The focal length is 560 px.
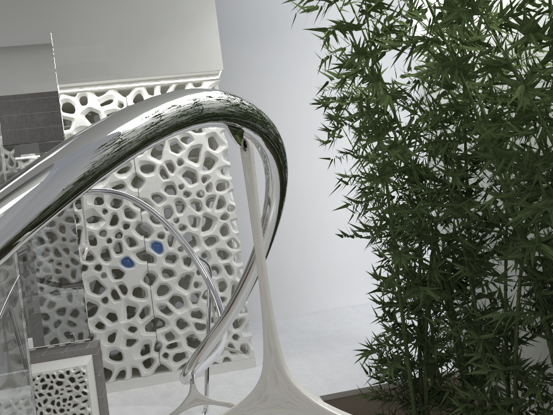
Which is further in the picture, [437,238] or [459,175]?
[437,238]

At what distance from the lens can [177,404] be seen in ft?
16.9

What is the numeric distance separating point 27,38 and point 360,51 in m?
2.13

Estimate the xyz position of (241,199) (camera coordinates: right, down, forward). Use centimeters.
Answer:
(-53, -11, 829)

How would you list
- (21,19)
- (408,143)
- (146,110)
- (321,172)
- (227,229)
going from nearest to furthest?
(146,110) < (408,143) < (21,19) < (227,229) < (321,172)

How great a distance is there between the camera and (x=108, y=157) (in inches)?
24.7

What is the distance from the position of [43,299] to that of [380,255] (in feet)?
8.84

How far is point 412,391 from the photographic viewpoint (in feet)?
11.5

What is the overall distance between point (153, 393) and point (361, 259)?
414cm

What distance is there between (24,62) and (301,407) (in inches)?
128

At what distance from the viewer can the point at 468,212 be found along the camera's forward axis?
9.95ft

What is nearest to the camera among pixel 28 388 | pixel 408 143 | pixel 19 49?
pixel 28 388

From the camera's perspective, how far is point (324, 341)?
672 cm

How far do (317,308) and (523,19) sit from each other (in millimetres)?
6742

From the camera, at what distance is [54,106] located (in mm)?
3528

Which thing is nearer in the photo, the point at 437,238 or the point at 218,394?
the point at 437,238

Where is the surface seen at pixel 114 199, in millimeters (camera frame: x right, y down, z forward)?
(-2007, -94, 6872)

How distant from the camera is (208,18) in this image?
18.2 ft

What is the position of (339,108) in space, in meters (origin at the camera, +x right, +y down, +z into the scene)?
(0.46, -0.72, 4.10)

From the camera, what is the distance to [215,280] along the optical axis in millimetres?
5953

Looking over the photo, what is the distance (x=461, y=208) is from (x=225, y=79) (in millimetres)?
5775

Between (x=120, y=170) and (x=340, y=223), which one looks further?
(x=340, y=223)

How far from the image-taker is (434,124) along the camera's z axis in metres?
3.63
